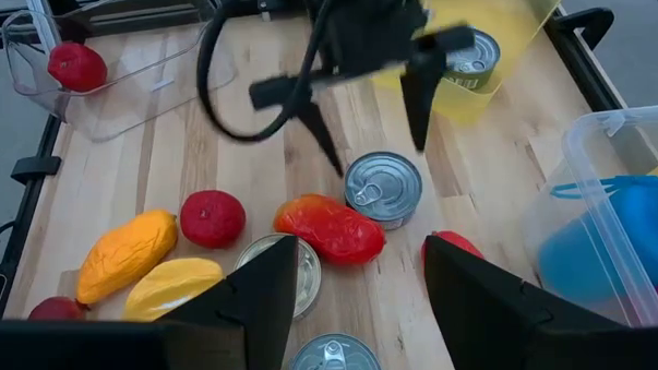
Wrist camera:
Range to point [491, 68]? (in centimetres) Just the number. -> 46.1
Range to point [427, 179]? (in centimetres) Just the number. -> 42.9
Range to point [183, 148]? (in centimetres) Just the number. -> 47.3
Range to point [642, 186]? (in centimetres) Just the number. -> 25.6
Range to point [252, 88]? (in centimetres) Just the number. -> 26.8
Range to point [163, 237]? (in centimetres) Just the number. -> 37.5
